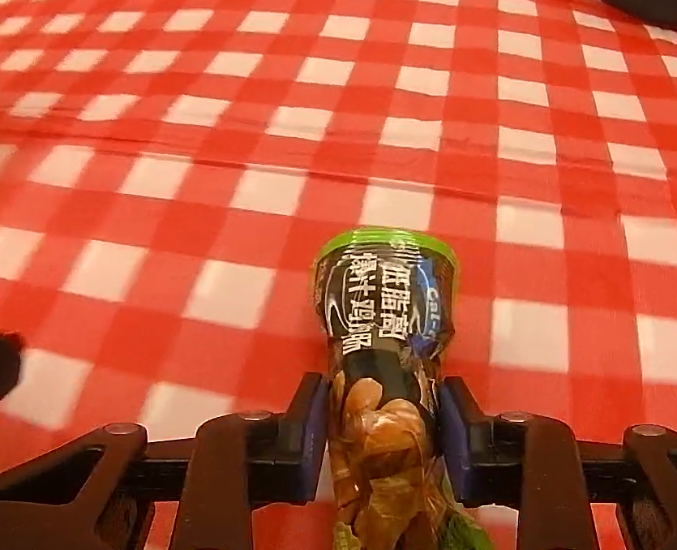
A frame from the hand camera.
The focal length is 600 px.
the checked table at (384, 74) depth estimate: 32.3 cm
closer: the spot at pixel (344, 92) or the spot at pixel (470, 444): The spot at pixel (470, 444)
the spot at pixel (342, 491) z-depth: 12.7 cm
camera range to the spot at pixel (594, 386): 19.2 cm
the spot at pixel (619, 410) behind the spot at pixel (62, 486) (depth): 10.7 cm
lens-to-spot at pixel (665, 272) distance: 22.2 cm
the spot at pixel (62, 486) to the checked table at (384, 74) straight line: 29.0 cm
